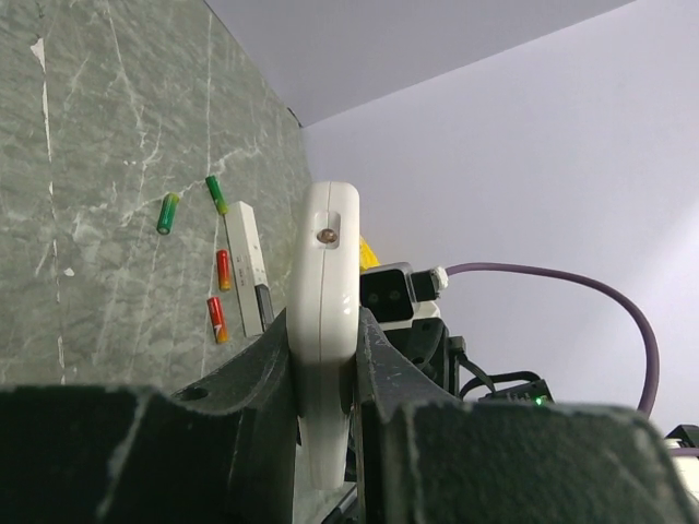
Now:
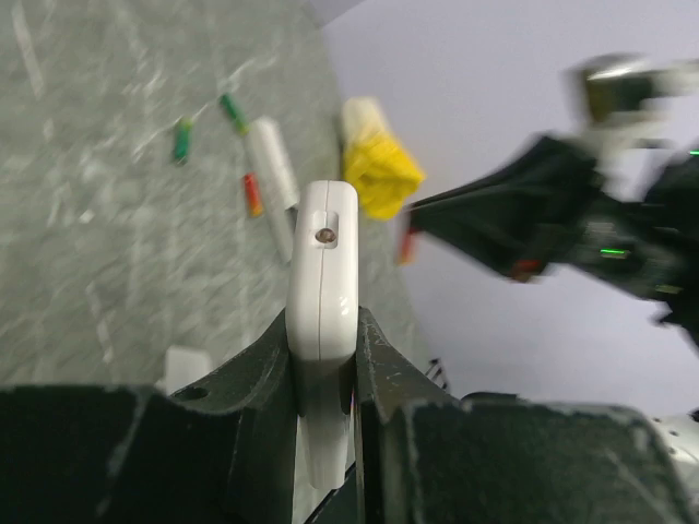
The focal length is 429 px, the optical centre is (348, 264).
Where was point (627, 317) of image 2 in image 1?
hidden
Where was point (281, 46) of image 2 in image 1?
[266, 140]
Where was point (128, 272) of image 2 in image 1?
[98, 329]
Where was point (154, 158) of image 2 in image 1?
[140, 226]
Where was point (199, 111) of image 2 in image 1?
[186, 188]
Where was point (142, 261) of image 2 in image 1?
[113, 320]
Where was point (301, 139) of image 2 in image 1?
[275, 223]
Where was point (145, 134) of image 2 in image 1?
[136, 203]
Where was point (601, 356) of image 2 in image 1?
hidden
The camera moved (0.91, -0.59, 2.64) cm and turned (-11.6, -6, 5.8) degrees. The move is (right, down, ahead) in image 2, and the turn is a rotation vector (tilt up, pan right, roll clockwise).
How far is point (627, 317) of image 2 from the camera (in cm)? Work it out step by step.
Match in image 1: hidden, so can't triangulate
Depth by eye ≈ 69.2 cm
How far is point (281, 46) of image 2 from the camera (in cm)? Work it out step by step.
Match in image 1: (266, 140)
Lens distortion: small
With the camera's turn undone = (266, 140) rotated by (11.6, 6, -5.8) degrees = (290, 49)
Disparity in x = 290 − 281 = 9 px, too small to triangulate
Depth by eye ≈ 63.0 cm
